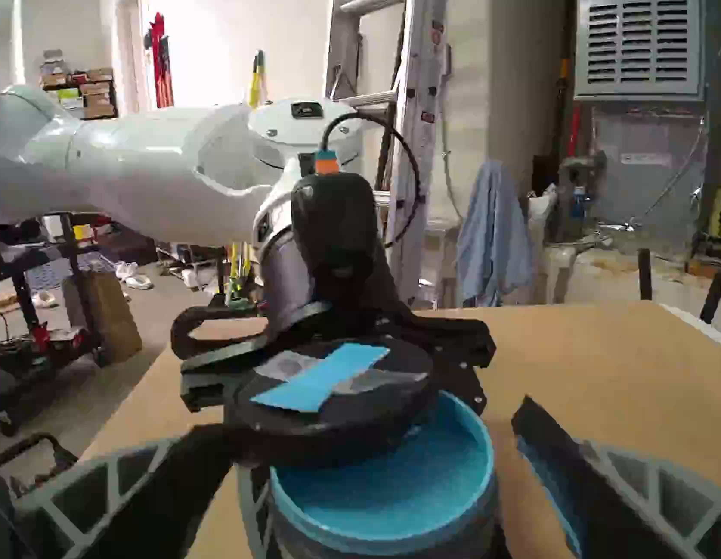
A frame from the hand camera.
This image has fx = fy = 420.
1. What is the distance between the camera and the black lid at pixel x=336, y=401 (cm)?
11.1
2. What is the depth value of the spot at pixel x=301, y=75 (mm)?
2162
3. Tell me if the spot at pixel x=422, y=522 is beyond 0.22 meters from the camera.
no
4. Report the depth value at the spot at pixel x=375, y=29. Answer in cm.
151.1
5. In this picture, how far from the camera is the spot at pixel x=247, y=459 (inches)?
4.1
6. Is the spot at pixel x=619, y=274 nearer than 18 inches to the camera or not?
no
